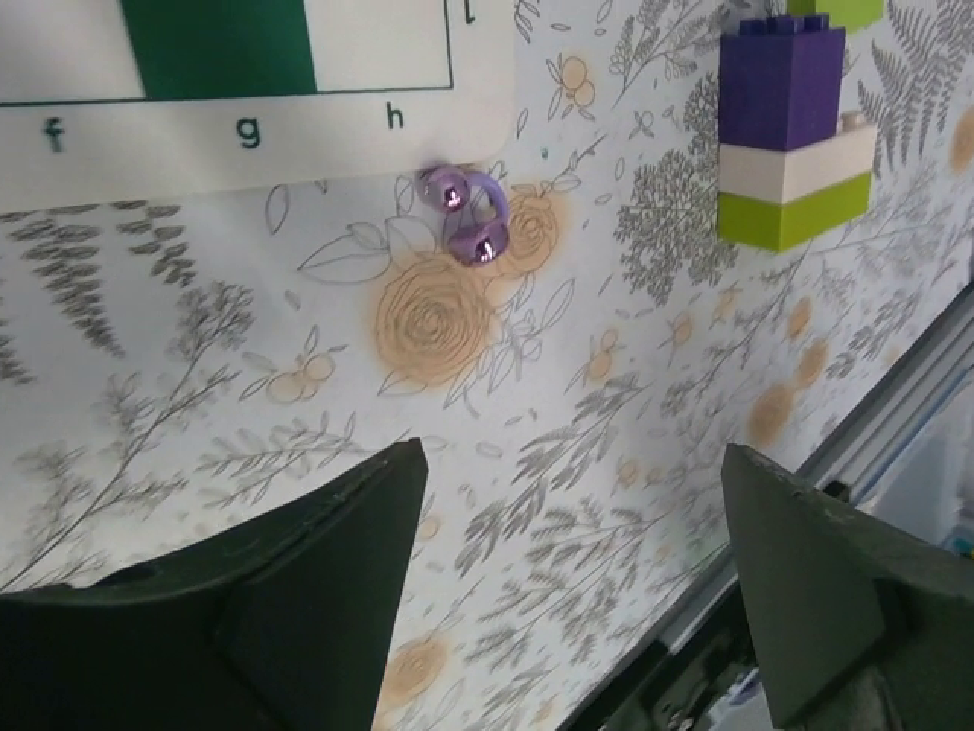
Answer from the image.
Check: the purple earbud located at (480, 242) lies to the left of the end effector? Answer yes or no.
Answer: yes
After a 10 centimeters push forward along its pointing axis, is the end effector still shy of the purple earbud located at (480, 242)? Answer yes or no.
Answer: no
